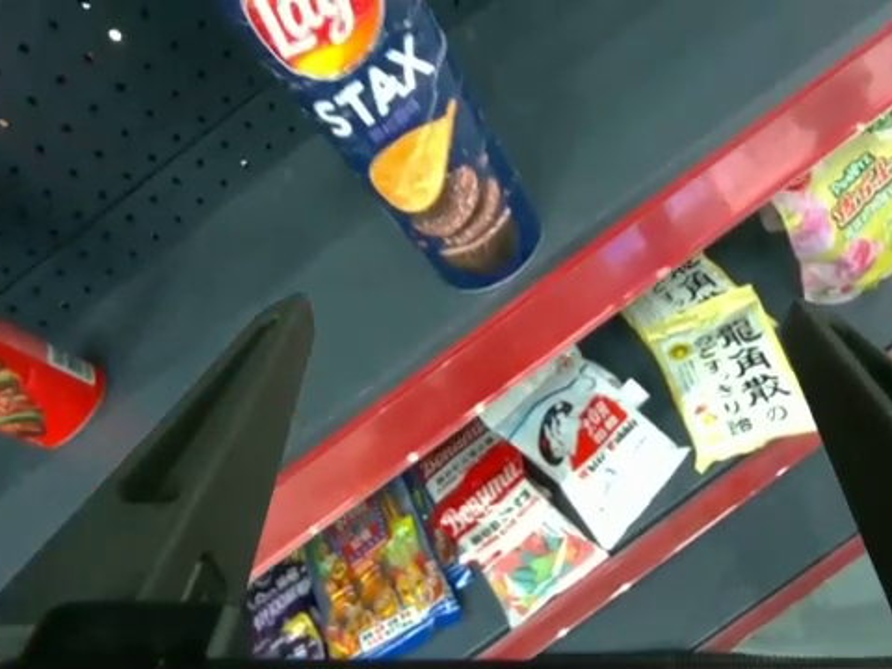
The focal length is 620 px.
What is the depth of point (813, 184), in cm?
58.4
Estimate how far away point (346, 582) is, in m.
0.720
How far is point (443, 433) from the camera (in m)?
0.337
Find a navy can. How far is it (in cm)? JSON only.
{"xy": [361, 58], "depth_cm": 22.3}
